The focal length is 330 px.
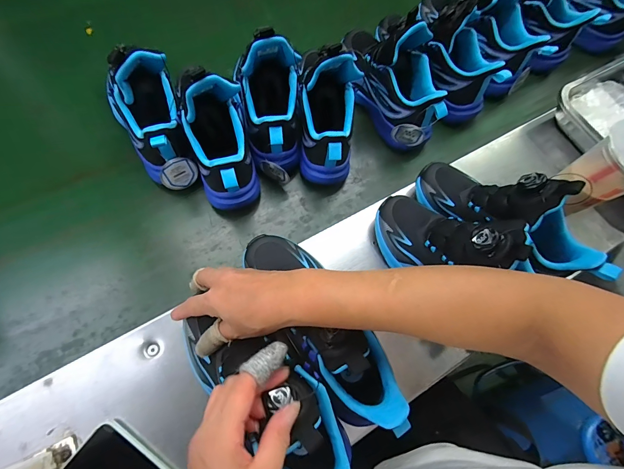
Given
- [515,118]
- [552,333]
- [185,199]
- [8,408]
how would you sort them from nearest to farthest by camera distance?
[552,333] < [8,408] < [185,199] < [515,118]

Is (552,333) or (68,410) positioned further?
(68,410)

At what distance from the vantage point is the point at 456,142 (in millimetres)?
582

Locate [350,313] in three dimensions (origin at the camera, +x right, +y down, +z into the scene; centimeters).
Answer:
(3.0, 6.2, 25.4)

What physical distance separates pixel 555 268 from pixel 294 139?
37.0 cm

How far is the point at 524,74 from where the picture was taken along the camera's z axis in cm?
58.2

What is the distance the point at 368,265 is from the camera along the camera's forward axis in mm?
445

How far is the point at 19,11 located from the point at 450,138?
0.901 m

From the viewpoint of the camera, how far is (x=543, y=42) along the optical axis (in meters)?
0.527

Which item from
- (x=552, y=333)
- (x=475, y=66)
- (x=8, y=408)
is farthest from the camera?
(x=475, y=66)

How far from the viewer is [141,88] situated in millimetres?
431

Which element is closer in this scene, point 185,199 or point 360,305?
point 360,305

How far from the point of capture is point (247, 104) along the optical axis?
44.3 centimetres

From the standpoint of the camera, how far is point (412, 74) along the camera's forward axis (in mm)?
520

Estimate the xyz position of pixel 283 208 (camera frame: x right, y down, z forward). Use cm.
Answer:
(-4.2, -3.8, 48.5)

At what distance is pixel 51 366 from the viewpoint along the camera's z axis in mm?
385

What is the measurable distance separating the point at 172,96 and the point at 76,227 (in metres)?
0.219

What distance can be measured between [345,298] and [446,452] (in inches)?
10.05

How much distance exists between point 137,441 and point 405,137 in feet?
1.700

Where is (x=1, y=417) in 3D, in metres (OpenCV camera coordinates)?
(-0.330, 0.194, 0.346)

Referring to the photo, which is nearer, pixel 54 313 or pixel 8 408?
pixel 8 408

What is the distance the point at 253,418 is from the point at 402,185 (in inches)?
15.15

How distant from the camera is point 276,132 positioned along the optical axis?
1.361 ft
